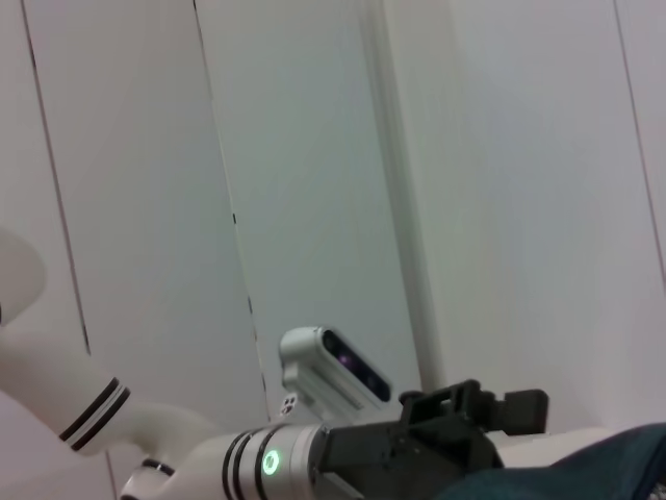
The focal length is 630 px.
At what distance from the camera does the spot at pixel (417, 281) appear? (Unit: cm) Answer: 137 cm
Please report the distance between the lens and the spot at pixel (519, 150). (Unit: cm) Answer: 84 cm
i need the depth for the spot at pixel (476, 196)
(Unit: cm) Answer: 100 cm
What depth does the camera see the spot at pixel (127, 46) at? (Unit: cm) Answer: 140 cm
